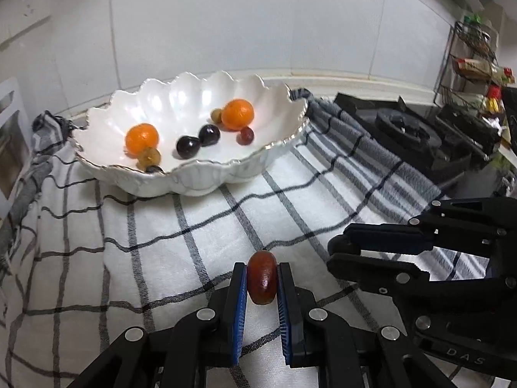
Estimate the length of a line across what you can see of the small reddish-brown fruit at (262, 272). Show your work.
Physical span ~ 2.9 cm
Edge pixels: (262, 250), (262, 305)
Span in the image = 305 - 250 = 55 px
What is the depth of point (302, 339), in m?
0.070
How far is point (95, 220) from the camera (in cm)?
20.5
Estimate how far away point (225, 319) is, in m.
0.079
